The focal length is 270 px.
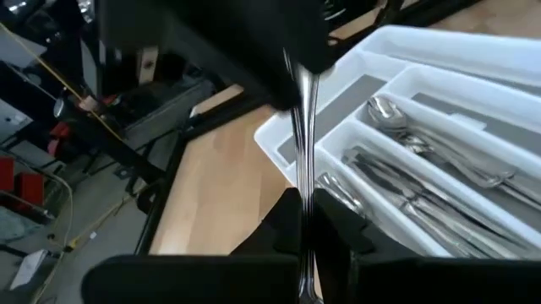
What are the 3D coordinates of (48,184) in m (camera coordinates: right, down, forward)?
(-3.314, 0.442, 3.996)

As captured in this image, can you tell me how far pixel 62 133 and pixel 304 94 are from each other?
2758 millimetres

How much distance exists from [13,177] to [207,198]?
174.55 inches

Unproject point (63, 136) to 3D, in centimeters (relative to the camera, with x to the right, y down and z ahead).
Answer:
(-172.9, -15.1, 223.9)

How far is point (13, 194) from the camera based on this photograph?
3431 mm

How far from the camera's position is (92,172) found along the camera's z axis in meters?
4.032

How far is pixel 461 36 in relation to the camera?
13.86 inches

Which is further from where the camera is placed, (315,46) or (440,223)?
(440,223)

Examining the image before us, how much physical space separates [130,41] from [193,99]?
3644 millimetres

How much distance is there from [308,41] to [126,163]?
8.143 ft

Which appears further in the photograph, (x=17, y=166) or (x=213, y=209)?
(x=17, y=166)

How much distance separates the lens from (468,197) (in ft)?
0.823

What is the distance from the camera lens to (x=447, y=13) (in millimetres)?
469

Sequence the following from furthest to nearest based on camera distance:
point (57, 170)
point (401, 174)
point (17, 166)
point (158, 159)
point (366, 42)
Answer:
point (57, 170)
point (17, 166)
point (158, 159)
point (366, 42)
point (401, 174)

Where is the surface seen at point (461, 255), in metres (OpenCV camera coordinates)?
(0.164, 0.088, 0.235)

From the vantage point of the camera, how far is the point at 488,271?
1.33 inches

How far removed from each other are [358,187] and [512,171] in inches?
5.61

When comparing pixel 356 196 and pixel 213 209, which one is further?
pixel 213 209

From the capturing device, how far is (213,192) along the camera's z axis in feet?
1.693

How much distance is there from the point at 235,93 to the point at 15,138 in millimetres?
4476

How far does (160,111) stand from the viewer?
12.904ft

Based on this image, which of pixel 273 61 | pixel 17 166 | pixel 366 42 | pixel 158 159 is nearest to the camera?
pixel 273 61

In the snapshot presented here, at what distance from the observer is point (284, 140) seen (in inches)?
19.25
